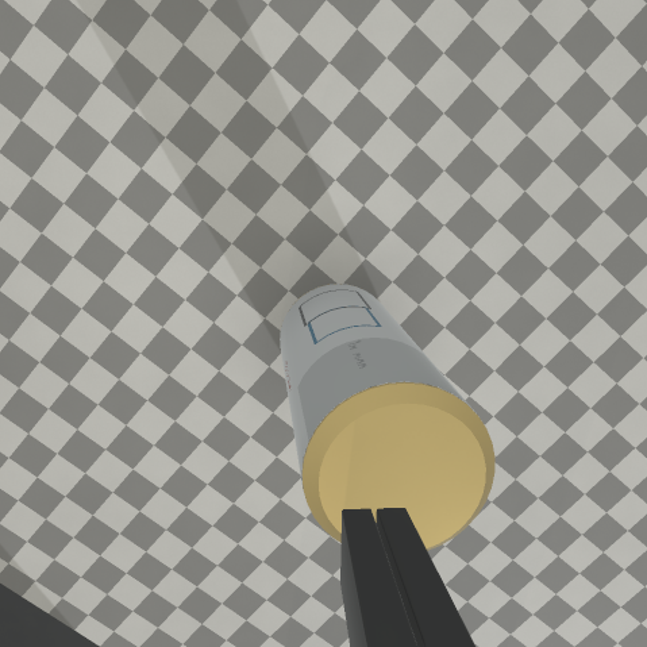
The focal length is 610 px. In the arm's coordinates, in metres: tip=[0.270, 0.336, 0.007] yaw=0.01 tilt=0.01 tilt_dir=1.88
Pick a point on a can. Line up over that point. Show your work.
Can: at (378, 419)
Spot straight below the gripper: (344, 455)
Error right in the picture ≈ 0.009 m
Error up in the picture ≈ 0.010 m
Picture right, in the arm's axes = (cos(yaw), sin(yaw)) = (cos(0.01), sin(0.01)) = (1.000, 0.010)
Picture up, in the arm's axes = (-sin(yaw), cos(yaw)) = (-0.010, 1.000)
Move = error right × picture right + error up × picture up = 0.009 × (1.000, 0.010) + 0.010 × (-0.010, 1.000) = (0.009, 0.010) m
New position = tip + move = (0.270, 0.336) + (0.009, 0.010) = (0.279, 0.346) m
Distance to move = √(0.009² + 0.010²) = 0.013 m
Lined up before the move (within 0.02 m)? 0.013 < 0.02, so yes
